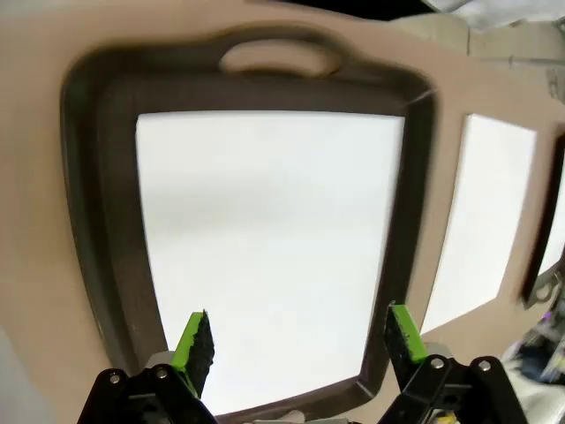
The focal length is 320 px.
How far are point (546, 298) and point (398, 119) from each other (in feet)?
2.20

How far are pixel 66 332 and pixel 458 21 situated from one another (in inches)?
77.43

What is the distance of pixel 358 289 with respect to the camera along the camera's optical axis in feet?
1.03

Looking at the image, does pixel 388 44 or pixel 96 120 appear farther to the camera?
pixel 388 44

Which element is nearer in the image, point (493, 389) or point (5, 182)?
point (493, 389)

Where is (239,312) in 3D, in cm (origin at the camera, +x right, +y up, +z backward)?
(-3.6, -8.6, -27.0)

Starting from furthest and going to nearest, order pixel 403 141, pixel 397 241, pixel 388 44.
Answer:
pixel 397 241
pixel 403 141
pixel 388 44

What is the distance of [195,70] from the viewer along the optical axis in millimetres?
189

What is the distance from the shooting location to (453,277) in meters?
0.39

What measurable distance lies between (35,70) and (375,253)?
33.1cm

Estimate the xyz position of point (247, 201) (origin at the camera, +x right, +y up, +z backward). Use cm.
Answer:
(-2.5, 1.0, -24.1)

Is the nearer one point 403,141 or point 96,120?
point 96,120

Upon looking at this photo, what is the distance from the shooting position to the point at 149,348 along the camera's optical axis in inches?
9.83

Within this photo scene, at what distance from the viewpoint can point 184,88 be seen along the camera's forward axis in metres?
0.20

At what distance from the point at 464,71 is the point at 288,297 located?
0.999 ft

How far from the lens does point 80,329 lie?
22.3 cm

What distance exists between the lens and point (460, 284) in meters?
0.40

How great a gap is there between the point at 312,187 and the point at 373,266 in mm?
115

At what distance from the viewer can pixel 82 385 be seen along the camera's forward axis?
235mm

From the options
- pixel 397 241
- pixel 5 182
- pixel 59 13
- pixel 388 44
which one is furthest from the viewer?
pixel 397 241

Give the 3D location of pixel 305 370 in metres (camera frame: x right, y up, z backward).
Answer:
(0.028, -0.175, -0.328)

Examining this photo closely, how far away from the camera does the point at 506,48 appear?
1.54 metres

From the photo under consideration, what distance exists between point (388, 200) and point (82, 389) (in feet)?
1.16
